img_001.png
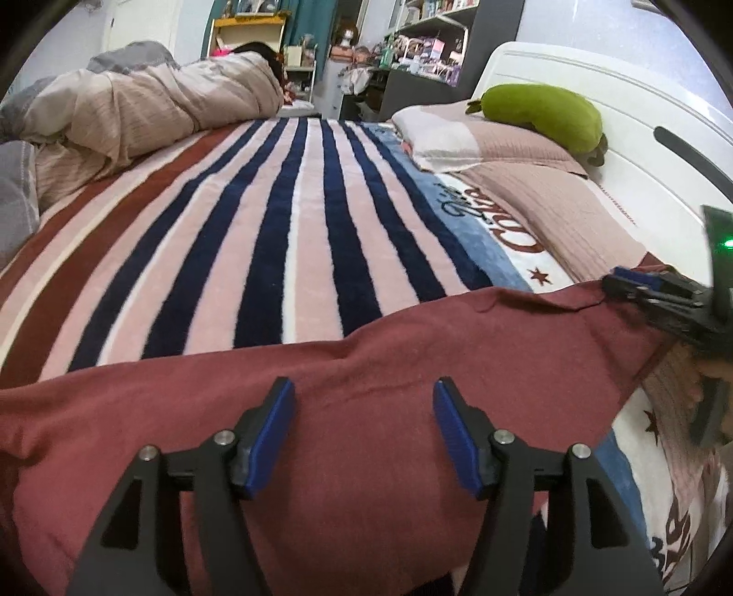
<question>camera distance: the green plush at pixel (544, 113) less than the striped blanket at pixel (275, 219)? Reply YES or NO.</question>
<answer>NO</answer>
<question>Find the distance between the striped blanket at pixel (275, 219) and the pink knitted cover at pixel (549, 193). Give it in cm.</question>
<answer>44.7 centimeters</answer>
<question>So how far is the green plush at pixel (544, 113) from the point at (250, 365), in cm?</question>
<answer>78.6 centimeters</answer>
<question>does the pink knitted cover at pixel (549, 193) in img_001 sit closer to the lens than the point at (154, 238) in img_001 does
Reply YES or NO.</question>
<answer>NO</answer>
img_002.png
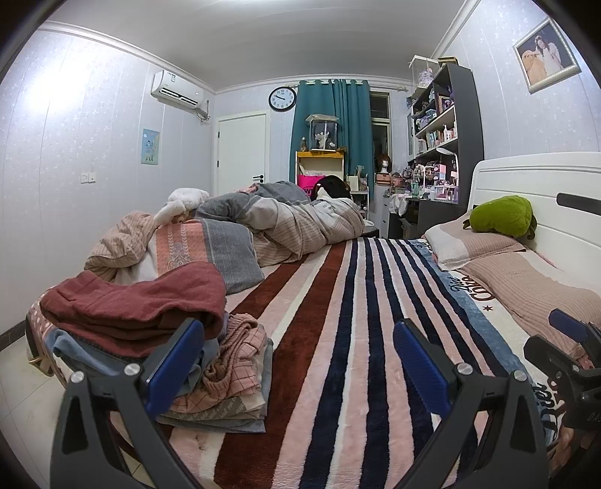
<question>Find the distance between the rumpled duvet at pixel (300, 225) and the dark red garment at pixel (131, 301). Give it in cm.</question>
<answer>74.6 centimeters</answer>
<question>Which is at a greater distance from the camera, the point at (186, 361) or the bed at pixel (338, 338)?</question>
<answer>the bed at pixel (338, 338)</answer>
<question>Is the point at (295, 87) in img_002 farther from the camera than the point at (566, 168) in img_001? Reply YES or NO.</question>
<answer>YES</answer>
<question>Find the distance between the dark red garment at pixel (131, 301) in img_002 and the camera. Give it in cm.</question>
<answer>23.3 centimeters</answer>
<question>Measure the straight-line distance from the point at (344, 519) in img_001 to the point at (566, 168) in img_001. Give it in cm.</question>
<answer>75.1 centimeters</answer>
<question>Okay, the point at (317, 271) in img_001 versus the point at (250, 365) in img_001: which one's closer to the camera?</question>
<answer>the point at (250, 365) in img_001</answer>
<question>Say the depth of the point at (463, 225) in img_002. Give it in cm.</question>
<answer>107.0 centimeters</answer>
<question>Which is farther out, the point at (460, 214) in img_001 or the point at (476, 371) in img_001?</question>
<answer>the point at (460, 214) in img_001</answer>
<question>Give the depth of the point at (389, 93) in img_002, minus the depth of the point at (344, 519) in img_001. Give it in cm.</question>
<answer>243.4 centimeters</answer>
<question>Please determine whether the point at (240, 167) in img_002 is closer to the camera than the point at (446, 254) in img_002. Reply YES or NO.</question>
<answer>NO</answer>
